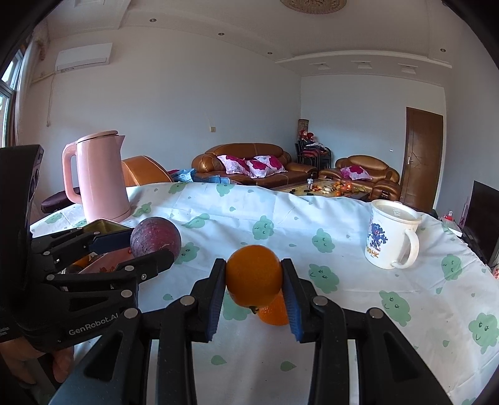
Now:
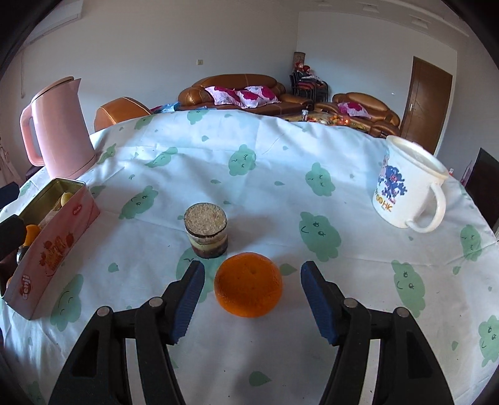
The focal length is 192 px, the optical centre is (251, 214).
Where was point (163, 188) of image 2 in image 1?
[203, 245]
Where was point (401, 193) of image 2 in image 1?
[384, 242]
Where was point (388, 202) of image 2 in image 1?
[375, 250]
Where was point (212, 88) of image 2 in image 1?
[224, 156]
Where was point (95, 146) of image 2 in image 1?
[130, 200]
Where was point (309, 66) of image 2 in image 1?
[313, 133]
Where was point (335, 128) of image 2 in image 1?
[334, 199]
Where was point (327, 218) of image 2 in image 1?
[328, 267]
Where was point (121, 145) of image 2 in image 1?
[156, 205]
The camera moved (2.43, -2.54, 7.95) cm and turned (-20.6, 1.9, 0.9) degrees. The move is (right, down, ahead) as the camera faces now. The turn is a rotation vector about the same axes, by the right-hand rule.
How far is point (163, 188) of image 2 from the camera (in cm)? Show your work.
Same point in image 1: (203, 245)
Lens distortion: too large to triangulate
Estimated depth ~ 23.6 cm
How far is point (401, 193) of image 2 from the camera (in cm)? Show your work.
Same point in image 1: (384, 242)
Lens distortion: too large to triangulate
Estimated depth ~ 17.1 cm
